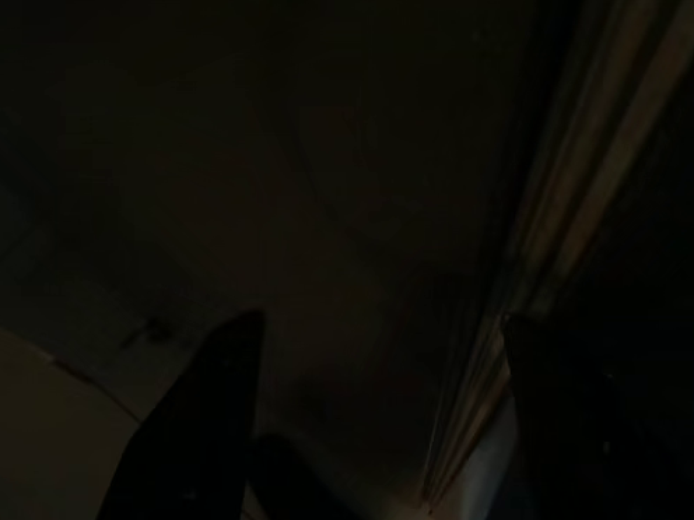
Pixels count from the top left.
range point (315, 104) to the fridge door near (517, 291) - 48 mm
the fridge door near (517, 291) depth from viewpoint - 101 mm
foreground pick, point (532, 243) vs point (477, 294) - Point (532, 243)
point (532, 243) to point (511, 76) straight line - 31 mm
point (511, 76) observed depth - 67 mm
